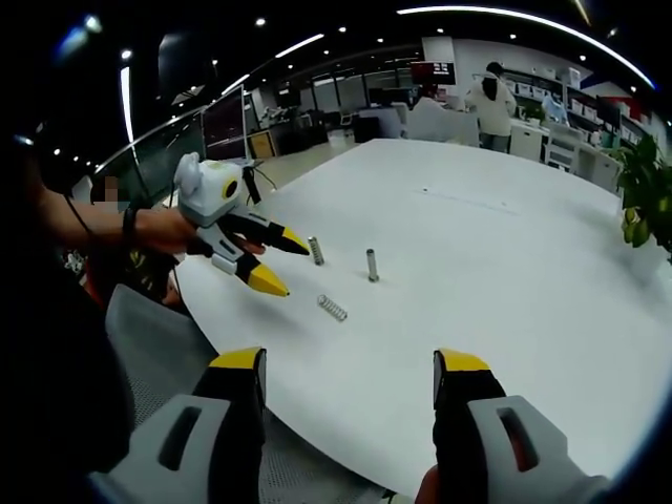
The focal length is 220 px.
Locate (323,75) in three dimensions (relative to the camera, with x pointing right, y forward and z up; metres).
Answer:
(-0.526, 4.220, 4.594)

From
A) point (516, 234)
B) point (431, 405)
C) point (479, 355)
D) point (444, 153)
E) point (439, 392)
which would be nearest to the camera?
point (439, 392)

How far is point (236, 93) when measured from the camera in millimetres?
448

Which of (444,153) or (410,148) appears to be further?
(410,148)

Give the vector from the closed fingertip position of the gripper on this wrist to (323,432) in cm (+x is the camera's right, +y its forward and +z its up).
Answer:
(-2.7, 6.1, -13.0)

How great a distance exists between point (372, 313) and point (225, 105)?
2.335 ft

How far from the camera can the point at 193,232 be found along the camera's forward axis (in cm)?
22.7

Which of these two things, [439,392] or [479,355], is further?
[479,355]

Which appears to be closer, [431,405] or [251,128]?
[431,405]

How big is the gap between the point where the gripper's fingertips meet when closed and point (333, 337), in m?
0.165

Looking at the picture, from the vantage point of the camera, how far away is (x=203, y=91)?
3665mm

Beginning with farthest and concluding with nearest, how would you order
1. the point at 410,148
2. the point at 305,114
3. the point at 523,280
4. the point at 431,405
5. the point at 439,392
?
the point at 305,114 → the point at 410,148 → the point at 523,280 → the point at 431,405 → the point at 439,392

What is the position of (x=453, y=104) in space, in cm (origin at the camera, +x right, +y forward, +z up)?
(165.5, 250.9, 232.6)

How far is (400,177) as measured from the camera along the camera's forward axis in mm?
637

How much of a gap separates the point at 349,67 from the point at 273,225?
5870mm

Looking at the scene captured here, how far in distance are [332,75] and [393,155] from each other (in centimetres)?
535.0

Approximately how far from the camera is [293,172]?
346.1 cm

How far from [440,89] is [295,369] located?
3.578 meters

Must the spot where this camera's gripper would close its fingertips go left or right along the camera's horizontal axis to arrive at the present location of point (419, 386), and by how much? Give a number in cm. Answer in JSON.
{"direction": "right", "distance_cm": 8.0}

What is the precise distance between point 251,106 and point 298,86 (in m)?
1.355

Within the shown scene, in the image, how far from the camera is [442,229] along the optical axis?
41.5 centimetres

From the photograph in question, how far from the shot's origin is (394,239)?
41.6cm

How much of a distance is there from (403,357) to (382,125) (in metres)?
4.673

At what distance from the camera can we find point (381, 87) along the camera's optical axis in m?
4.111

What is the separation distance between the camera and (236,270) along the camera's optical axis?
22.5 centimetres

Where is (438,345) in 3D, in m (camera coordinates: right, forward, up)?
(0.116, 0.243, -0.111)

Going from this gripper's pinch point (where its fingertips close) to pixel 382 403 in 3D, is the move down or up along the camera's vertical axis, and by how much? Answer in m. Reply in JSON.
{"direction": "down", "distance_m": 0.100}
